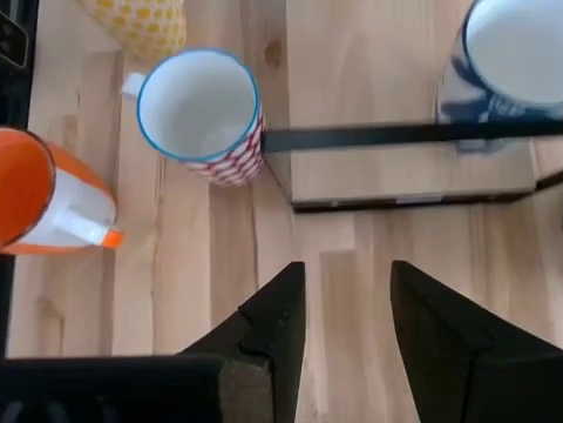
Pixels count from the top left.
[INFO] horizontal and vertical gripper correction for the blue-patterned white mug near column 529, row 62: 12 cm to the right, 6 cm up
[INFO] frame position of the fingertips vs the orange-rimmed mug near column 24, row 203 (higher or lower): lower
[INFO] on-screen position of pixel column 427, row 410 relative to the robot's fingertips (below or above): below
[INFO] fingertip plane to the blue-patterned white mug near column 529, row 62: 15 cm
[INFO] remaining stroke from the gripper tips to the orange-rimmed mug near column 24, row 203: 20 cm
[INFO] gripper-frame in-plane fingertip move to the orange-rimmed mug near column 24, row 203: 25 cm to the left, 5 cm down
